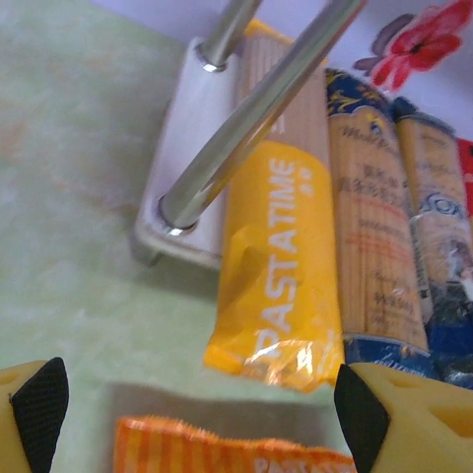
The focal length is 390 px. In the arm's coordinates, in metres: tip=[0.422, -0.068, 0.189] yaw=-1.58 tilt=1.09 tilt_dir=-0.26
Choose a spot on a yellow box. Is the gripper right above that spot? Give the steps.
Yellow box: pixel (282, 266)
Going straight down, the gripper lands at: (79, 413)
Error right in the image ≈ 0.081 m
Error up in the image ≈ 0.073 m
Image right, in the arm's axes = (cos(yaw), sin(yaw)) = (cos(-1.58), sin(-1.58)) = (-0.009, -1.000)
Image up, in the arm's axes = (-sin(yaw), cos(yaw)) = (1.000, -0.009)
Move = error right × image right + error up × image up = 0.081 × (-0.009, -1.000) + 0.073 × (1.000, -0.009) = (0.072, -0.082) m
Goal = tip + move = (0.422, -0.068) + (0.072, -0.082) = (0.494, -0.150) m
Distance to move = √(0.072² + (-0.082)²) = 0.109 m
Lined up (within 0.02 m)? 0.109 ≥ 0.02, so no
